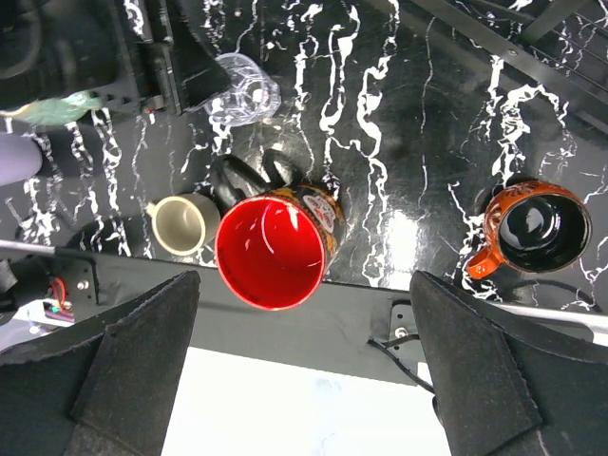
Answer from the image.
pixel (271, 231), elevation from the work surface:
3 cm
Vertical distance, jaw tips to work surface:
27 cm
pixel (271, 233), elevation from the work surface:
4 cm
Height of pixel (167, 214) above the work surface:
4 cm
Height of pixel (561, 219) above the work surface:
2 cm
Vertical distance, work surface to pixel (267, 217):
4 cm
